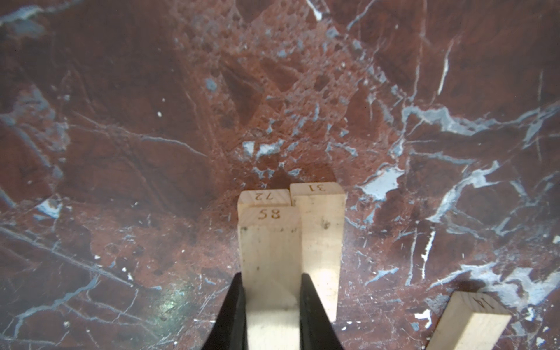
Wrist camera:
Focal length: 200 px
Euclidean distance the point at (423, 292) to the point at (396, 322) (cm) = 2.8
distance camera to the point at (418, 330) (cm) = 13.9
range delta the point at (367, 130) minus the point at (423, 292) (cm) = -3.3
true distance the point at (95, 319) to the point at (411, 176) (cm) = 20.8
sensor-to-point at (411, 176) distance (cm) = 10.3
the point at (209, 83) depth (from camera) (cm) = 8.7
